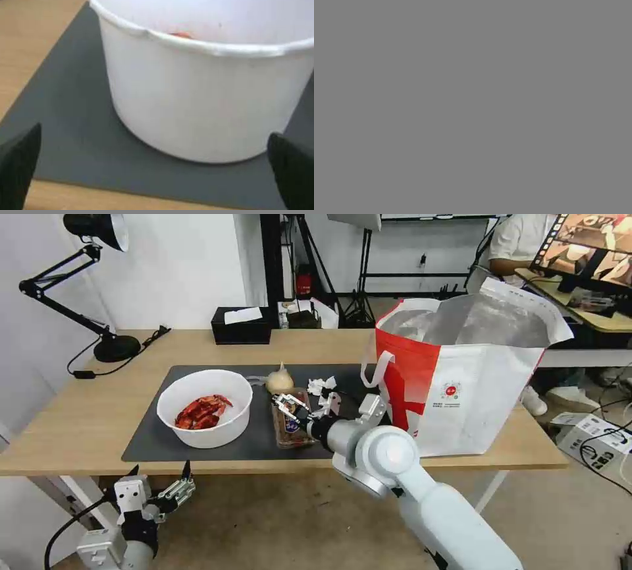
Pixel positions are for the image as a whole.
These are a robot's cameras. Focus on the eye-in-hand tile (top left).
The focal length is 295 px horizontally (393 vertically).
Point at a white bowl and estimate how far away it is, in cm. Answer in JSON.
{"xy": [215, 53], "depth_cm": 19.1}
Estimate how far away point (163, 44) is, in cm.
20.5
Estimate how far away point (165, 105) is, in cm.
23.5
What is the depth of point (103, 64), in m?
0.385
